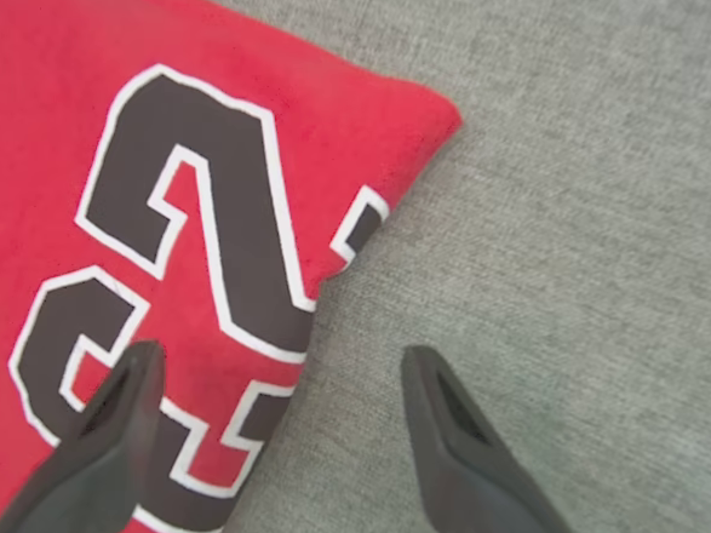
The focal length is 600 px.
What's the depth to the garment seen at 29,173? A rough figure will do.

14 centimeters from the camera.

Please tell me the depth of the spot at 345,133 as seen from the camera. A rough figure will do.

Roughly 13 centimeters.

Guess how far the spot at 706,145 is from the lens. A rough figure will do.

It's 13 centimeters away.

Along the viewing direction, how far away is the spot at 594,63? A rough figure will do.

14 centimeters.

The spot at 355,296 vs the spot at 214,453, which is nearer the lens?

I'd say the spot at 214,453.

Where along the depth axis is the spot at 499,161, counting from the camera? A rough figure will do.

14 centimeters, roughly.

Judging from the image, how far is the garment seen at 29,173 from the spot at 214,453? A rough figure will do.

8 centimeters or so.

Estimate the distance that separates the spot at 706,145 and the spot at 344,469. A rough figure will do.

Just about 10 centimeters.

